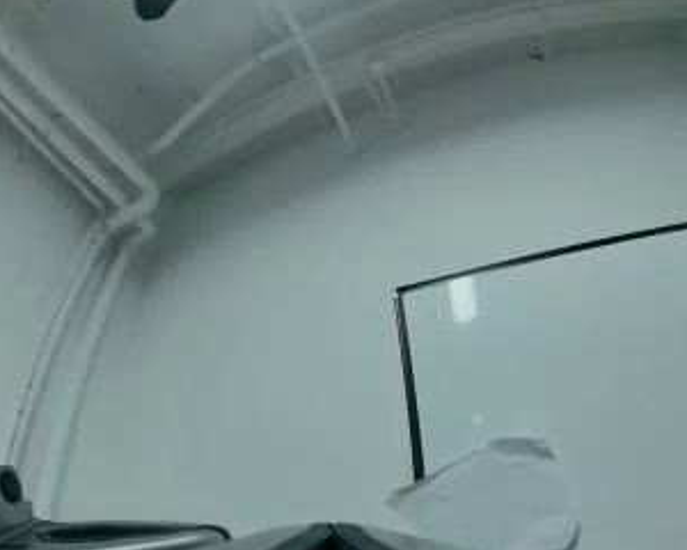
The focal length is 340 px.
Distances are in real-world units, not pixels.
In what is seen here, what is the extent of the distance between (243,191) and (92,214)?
3.318ft

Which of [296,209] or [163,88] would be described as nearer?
[296,209]

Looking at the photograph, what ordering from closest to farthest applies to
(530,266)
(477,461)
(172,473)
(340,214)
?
(477,461) < (530,266) < (172,473) < (340,214)

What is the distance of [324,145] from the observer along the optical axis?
7.591ft

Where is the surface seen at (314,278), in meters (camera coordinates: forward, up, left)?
(1.512, -0.013, 0.124)

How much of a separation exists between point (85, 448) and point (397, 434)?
159.3cm

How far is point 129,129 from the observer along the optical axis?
7.470ft

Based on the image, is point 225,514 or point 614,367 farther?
point 225,514

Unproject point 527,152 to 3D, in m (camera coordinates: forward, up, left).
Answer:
(1.542, 0.599, -0.852)

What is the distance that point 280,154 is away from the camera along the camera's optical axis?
2.52 m

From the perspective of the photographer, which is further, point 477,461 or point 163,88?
point 163,88

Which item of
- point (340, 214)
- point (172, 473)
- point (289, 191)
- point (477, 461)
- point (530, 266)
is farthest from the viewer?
point (289, 191)

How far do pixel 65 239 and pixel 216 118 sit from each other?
126.8cm

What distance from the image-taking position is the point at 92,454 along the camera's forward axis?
4.435 feet

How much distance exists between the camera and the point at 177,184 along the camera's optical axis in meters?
2.76

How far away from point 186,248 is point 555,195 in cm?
209.7

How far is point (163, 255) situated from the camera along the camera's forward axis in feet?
7.58

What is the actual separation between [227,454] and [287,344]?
1.575 ft

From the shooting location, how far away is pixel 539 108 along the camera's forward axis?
1.74 meters

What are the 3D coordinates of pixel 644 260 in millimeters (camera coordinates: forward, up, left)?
(644, 65, -660)

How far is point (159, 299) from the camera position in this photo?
1977mm

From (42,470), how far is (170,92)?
2456 mm

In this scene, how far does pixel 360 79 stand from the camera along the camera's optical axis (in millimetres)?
1936
